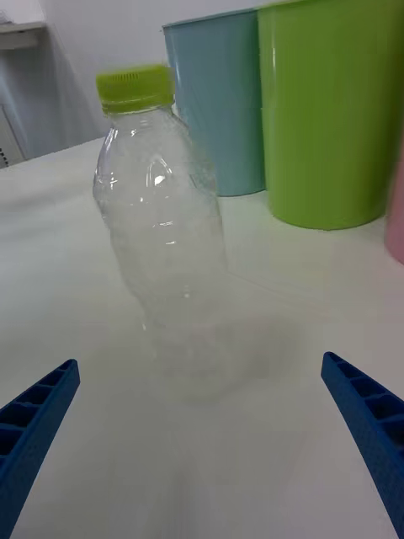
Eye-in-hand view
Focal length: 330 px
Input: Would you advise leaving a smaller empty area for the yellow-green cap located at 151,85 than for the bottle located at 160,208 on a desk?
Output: yes
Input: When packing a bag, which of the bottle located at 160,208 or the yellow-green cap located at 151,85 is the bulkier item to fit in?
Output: the bottle
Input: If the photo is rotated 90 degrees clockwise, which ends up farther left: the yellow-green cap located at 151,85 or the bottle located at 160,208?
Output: the bottle
